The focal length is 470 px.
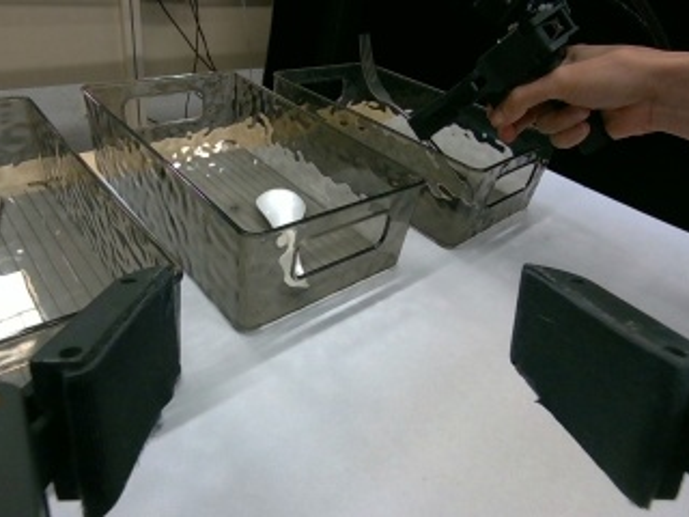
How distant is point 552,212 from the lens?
19.85 inches

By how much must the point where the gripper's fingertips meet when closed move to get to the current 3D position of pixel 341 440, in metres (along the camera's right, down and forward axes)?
(-0.003, 0.088, 0.131)

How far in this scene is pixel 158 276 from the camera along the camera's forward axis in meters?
0.09

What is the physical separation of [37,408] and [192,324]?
0.756 ft

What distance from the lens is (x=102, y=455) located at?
0.225 ft

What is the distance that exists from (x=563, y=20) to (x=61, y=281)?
384mm

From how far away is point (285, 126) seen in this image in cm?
43.6

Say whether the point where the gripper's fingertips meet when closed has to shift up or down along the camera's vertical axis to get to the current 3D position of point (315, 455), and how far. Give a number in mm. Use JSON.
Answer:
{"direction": "down", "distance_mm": 92}

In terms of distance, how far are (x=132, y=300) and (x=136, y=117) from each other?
1.316 feet

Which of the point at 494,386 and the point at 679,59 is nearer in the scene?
the point at 494,386

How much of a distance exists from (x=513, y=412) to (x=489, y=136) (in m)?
0.32

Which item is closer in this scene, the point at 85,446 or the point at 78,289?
the point at 85,446

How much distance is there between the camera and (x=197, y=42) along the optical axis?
1458mm

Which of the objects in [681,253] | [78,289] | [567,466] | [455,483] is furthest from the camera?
[681,253]

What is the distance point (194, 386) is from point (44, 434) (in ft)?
0.65

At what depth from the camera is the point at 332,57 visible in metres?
1.29

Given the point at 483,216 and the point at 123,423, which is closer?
the point at 123,423

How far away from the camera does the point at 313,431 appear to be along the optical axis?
0.25 metres

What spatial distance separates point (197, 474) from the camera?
0.705ft

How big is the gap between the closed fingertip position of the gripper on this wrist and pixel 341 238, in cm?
27.7

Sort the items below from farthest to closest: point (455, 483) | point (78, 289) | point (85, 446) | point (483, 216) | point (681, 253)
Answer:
1. point (681, 253)
2. point (483, 216)
3. point (78, 289)
4. point (455, 483)
5. point (85, 446)

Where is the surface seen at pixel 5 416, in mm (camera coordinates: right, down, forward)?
(-44, 21, 57)

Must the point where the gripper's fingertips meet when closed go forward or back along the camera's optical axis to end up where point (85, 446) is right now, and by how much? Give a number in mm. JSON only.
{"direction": "back", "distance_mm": 47}

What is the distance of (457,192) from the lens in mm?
386

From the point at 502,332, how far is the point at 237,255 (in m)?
0.20

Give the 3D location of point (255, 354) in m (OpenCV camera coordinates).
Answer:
(-0.054, 0.058, 0.279)

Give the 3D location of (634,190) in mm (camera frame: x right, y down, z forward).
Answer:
(484, -114, 818)
